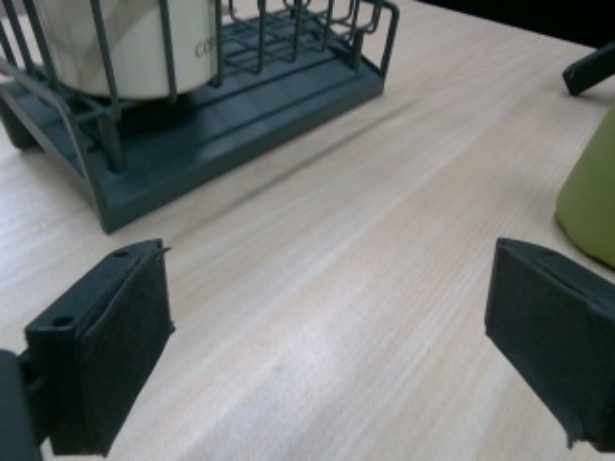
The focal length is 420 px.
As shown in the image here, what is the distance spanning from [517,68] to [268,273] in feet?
1.17

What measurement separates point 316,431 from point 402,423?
28mm

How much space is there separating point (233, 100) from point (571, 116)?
0.864 ft

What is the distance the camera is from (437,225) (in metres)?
0.21

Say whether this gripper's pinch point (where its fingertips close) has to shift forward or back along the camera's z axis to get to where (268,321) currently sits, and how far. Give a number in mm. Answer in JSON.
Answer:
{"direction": "forward", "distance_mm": 43}

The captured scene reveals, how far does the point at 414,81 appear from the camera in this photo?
347mm

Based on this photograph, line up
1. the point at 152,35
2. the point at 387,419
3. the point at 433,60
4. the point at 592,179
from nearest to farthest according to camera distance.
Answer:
the point at 387,419 < the point at 152,35 < the point at 592,179 < the point at 433,60

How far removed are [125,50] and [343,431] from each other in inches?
6.26

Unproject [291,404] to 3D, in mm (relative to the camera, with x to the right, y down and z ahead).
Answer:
(-5, 56, 135)

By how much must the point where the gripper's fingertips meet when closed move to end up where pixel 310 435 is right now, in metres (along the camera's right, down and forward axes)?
(-0.006, 0.056, 0.015)

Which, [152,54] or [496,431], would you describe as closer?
[496,431]

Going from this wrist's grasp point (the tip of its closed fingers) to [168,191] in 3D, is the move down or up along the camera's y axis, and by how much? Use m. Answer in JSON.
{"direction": "up", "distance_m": 0.026}

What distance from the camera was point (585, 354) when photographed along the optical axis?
0.208 feet

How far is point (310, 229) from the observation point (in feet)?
0.65

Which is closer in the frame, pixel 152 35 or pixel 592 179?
pixel 152 35

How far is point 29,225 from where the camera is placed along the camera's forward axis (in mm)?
181

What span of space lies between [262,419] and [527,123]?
0.934ft

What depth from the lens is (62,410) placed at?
6.2cm

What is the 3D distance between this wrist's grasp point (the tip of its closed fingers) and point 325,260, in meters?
0.07

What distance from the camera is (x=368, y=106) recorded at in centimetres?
30.3

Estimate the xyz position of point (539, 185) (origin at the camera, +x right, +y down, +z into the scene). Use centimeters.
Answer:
(13.5, -2.6, 24.6)

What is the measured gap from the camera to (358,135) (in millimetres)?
270

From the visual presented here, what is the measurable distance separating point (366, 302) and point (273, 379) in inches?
1.96

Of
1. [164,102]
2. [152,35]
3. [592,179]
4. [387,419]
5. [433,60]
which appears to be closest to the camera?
[387,419]

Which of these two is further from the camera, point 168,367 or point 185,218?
point 185,218

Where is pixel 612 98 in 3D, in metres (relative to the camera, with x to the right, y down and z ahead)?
(0.262, -0.113, 0.363)

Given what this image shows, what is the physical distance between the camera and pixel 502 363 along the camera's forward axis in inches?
6.09
